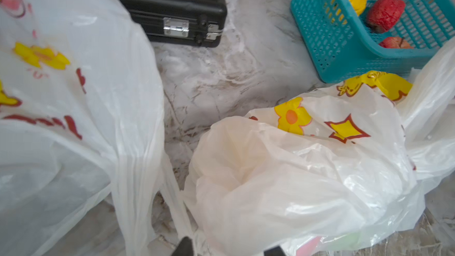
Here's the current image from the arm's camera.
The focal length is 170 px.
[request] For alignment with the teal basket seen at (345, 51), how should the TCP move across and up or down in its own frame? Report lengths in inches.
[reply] Shift 6.8 in to the right and 3.5 in up.
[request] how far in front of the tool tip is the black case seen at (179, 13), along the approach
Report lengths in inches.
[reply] Roughly 8.2 in.
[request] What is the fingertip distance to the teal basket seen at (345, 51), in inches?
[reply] Close to 11.8 in.
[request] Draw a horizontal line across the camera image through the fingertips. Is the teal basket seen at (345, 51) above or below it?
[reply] In the camera image, the teal basket seen at (345, 51) is above the fingertips.
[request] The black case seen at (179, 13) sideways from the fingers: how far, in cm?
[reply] 6.4 cm to the left, roughly.
